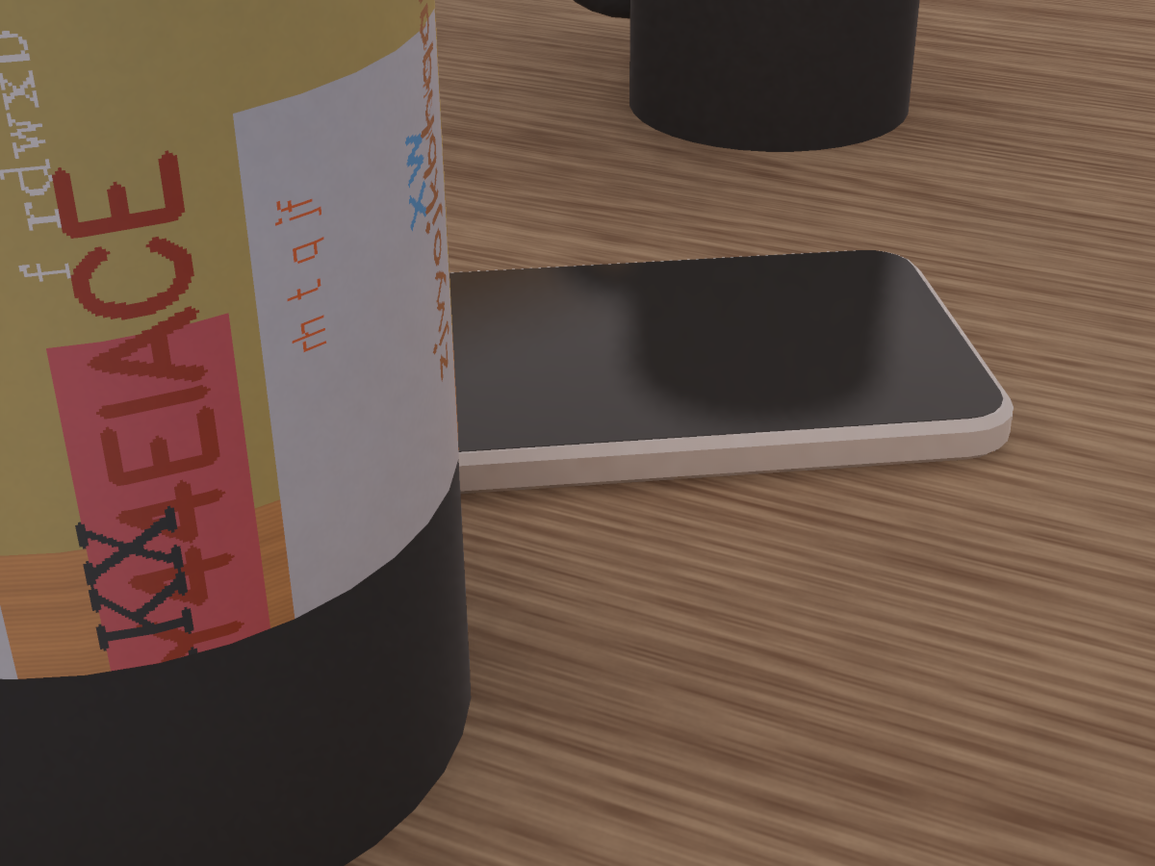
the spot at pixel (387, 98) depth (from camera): 0.164m
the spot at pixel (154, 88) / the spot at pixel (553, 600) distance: 0.123m
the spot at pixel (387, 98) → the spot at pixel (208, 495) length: 0.044m
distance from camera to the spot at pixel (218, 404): 0.159m
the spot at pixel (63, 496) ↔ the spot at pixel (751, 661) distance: 0.110m
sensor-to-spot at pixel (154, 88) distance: 0.142m
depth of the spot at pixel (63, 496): 0.158m
